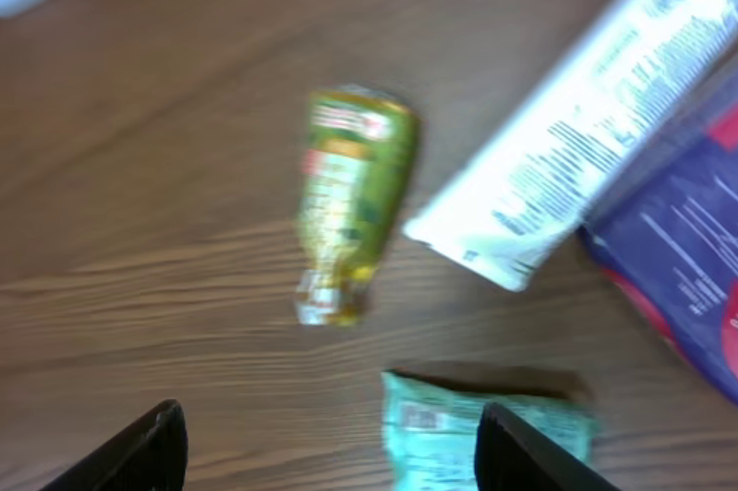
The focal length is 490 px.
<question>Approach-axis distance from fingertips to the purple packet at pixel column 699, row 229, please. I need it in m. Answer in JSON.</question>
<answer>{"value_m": 0.121}</answer>
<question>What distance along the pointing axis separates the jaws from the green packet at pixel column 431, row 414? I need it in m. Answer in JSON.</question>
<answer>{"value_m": 0.154}</answer>
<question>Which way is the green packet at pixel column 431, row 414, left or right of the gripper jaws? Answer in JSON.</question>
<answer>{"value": "right"}</answer>
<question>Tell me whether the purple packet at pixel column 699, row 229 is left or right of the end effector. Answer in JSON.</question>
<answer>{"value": "right"}</answer>
